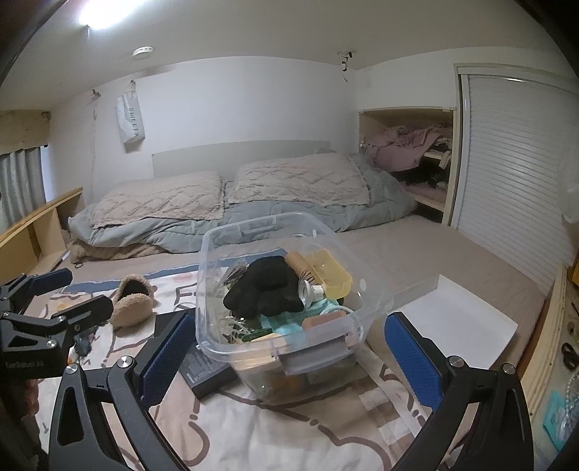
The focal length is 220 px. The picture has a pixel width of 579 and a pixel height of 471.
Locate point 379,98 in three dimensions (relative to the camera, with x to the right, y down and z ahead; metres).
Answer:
(0.544, -0.954, 1.092)

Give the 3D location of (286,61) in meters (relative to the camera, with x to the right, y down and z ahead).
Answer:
(-0.033, -1.187, 1.035)

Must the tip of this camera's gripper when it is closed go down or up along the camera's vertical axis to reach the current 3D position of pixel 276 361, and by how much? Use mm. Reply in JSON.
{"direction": "down", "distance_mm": 103}

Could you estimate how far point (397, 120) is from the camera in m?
1.24

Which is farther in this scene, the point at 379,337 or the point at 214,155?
the point at 214,155

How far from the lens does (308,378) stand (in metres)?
0.34

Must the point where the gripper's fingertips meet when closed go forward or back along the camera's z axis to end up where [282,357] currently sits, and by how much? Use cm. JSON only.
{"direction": "forward", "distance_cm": 11.2}

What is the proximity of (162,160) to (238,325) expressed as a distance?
3.911 ft

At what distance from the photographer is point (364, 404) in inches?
11.78

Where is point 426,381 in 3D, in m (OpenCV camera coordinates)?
(0.055, 0.053, 0.069)

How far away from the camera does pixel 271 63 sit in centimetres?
101.9

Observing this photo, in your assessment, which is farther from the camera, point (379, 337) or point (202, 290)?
point (379, 337)

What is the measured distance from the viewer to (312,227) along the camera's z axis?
522 mm

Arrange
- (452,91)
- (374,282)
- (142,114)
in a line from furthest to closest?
(142,114) → (452,91) → (374,282)

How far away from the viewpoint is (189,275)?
643 millimetres

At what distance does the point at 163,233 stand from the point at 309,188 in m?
0.68

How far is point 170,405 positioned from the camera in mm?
296

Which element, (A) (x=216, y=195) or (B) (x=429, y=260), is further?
(A) (x=216, y=195)

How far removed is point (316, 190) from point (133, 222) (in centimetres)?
84.0

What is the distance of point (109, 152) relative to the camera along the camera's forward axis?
92.1 centimetres

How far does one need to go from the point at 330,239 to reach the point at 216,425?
0.41 metres

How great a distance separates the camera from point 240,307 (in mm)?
341

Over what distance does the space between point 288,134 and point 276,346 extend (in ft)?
4.37

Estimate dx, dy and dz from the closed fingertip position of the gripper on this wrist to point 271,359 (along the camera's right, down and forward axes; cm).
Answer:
(-2.7, 10.2, 13.8)

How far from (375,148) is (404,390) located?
54.44 inches

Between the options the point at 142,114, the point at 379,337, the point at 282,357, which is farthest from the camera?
the point at 142,114

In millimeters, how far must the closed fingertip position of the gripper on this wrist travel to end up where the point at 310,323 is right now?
207
